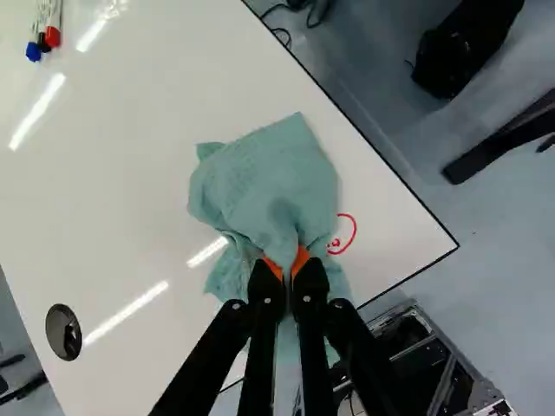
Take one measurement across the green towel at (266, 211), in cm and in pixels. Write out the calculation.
Real size ≈ 12.7 cm
Opposite edges: (199, 219), (337, 204)
Size in the image = √((337 - 199)² + (219 - 204)²) = 139 px
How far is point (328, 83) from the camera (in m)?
0.969
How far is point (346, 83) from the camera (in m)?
0.951
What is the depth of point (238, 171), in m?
0.180
